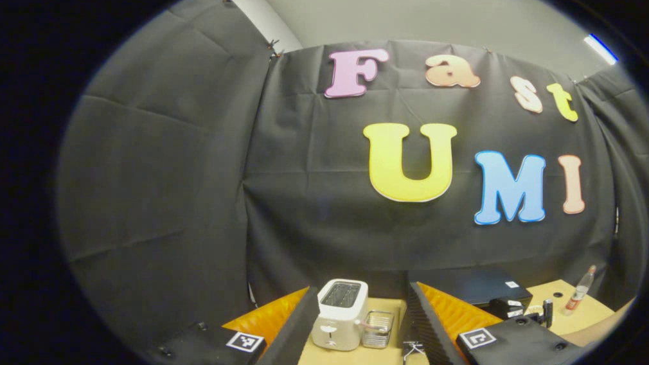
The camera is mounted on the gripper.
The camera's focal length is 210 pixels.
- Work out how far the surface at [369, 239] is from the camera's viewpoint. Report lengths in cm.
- 72.7 centimeters.
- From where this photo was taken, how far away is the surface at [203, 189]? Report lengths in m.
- 0.618 meters.
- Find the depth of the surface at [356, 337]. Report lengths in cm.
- 39.1 centimeters.
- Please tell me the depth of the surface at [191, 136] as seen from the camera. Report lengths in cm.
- 57.4 centimeters.
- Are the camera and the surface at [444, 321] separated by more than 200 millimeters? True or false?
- False.
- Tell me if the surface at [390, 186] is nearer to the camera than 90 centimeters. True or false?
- True.
